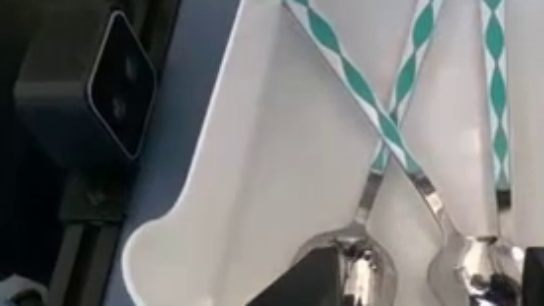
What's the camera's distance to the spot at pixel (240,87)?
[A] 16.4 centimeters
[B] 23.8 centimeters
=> [B] 23.8 centimeters
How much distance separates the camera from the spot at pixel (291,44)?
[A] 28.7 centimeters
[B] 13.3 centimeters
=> [A] 28.7 centimeters
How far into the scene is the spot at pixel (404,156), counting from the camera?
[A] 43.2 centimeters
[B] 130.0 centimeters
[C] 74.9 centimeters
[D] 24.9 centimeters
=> [D] 24.9 centimeters
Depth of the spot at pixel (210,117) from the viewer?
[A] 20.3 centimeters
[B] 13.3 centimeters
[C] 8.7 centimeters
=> [A] 20.3 centimeters
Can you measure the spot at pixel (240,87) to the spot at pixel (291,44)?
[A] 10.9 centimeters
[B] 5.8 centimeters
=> [B] 5.8 centimeters
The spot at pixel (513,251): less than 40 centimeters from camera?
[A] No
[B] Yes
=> [B] Yes
